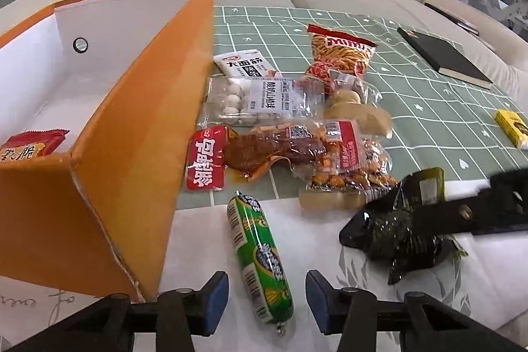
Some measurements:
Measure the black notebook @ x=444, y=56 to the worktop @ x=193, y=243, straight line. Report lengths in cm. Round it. 57
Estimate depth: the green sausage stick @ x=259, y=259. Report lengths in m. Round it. 0.16
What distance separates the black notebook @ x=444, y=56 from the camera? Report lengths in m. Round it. 0.46
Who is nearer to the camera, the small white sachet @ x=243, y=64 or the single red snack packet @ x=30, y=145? single red snack packet
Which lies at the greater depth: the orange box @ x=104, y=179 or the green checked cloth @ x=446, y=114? green checked cloth
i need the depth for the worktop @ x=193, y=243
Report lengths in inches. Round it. 7
